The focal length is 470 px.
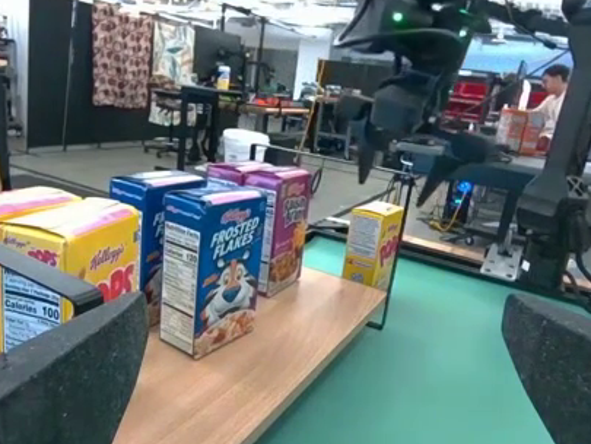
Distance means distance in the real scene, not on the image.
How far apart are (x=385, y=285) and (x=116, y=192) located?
34.9 centimetres

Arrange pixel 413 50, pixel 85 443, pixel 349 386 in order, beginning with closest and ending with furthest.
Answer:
pixel 85 443
pixel 349 386
pixel 413 50

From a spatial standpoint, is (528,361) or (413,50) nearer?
(528,361)

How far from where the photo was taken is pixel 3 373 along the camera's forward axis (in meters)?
0.07

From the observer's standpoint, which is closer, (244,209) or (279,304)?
(244,209)

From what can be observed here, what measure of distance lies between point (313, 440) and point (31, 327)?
0.22 meters

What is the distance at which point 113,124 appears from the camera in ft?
15.64

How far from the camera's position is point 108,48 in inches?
175.48

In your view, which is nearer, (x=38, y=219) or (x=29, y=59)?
(x=38, y=219)

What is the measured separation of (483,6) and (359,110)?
0.555 feet

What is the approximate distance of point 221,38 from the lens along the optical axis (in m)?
3.61

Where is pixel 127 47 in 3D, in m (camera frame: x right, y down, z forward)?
(-1.632, -1.692, 4.565)

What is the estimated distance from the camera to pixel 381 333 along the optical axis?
529mm

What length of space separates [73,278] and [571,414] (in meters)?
0.13

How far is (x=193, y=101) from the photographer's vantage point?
11.660 ft

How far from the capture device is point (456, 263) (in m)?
0.78

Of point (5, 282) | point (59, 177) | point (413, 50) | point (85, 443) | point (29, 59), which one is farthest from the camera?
point (29, 59)

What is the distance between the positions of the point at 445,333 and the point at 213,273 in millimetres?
324

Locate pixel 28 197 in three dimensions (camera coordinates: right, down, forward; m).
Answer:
(-0.158, -0.014, 0.275)

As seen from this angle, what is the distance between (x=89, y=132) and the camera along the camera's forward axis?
15.166 feet

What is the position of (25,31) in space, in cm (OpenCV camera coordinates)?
(-238.0, -167.7, 410.7)

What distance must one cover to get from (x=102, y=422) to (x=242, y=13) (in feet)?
15.69

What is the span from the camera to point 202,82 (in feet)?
11.92
